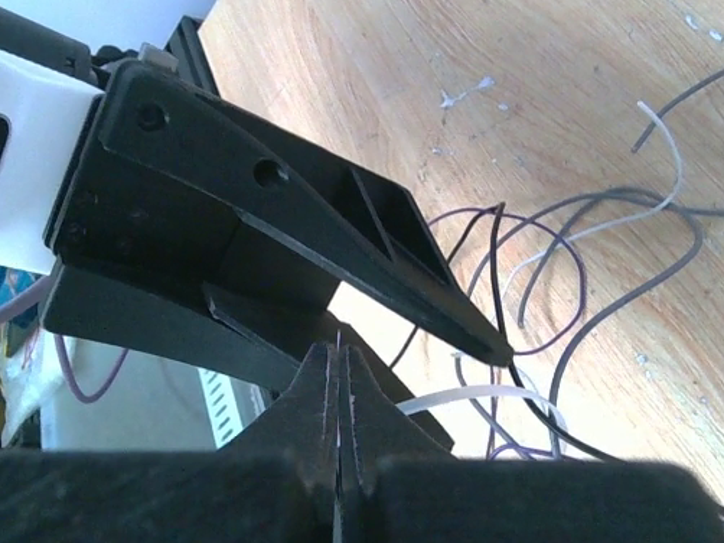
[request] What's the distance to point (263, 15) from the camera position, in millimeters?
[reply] 571 mm
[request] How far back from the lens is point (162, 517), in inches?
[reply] 1.2 in
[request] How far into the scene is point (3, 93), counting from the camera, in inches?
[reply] 5.6 in
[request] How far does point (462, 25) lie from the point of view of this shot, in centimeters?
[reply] 37.8 cm
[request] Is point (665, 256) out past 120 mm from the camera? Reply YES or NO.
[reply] YES
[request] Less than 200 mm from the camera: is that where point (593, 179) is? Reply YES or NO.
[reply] NO
